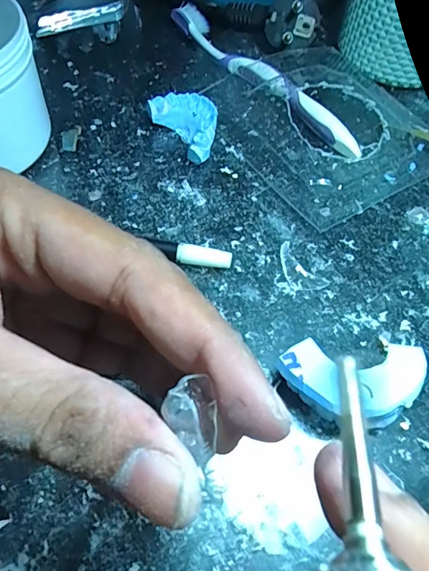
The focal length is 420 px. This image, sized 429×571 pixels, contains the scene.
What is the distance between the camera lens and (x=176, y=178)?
23.4 centimetres

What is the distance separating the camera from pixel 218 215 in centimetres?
22.3

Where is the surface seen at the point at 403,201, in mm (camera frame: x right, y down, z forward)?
(106, -47, 239)

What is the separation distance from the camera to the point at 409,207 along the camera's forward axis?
0.238 m

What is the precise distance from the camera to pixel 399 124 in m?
0.272

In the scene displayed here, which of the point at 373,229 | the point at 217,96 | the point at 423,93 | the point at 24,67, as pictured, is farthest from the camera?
the point at 423,93

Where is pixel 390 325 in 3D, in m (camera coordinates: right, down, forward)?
(0.081, 0.018, 0.195)

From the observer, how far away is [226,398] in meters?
0.090

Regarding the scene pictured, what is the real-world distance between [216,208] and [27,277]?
0.136m

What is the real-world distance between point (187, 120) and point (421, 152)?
0.145 meters

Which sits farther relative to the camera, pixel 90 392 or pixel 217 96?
pixel 217 96

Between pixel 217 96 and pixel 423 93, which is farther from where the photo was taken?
pixel 423 93

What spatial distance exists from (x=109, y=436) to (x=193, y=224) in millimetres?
149

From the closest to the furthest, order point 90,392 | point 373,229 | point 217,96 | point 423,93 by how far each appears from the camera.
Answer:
point 90,392 → point 373,229 → point 217,96 → point 423,93

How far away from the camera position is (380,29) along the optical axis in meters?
0.275

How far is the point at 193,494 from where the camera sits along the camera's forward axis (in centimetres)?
7.9

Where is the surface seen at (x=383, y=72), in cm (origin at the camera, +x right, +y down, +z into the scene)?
(11.6, -14.7, 29.3)

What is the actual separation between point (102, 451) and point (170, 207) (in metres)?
0.158

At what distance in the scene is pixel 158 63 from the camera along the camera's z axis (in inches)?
11.53

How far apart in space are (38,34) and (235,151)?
0.579 ft

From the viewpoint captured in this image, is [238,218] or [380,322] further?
[238,218]

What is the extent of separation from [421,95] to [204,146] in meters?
0.176

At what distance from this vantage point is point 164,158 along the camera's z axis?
0.244 metres
